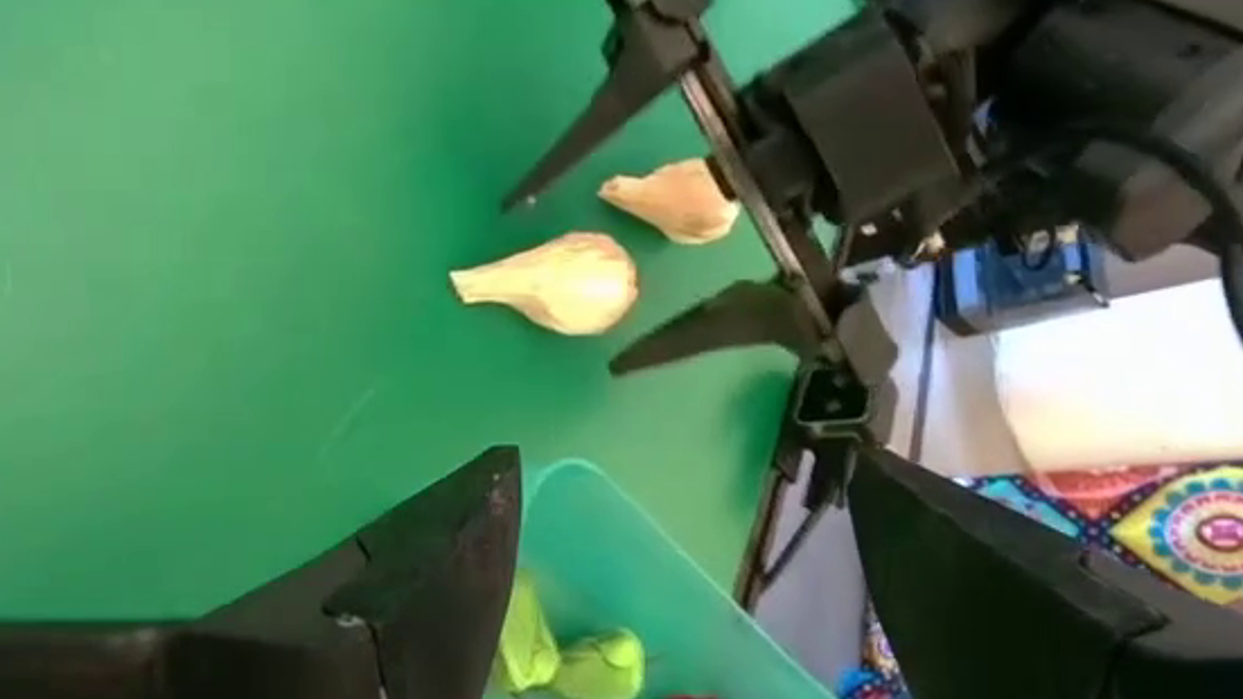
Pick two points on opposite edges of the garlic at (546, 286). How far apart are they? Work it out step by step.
True size ≈ 3.3 cm
Endpoints: (535, 249), (562, 333)
Apparent size = √((562 - 535)² + (333 - 249)²) = 88 px
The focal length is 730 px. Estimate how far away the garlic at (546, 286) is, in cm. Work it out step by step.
Depth = focal length · true size / apparent size = 730 · 3.3 / 88 = 27.4 cm
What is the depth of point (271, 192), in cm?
22.8
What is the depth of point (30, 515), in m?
0.172
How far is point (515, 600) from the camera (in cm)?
24.0
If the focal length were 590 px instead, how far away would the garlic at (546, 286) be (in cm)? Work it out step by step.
Depth = focal length · true size / apparent size = 590 · 3.3 / 88 = 22.1 cm
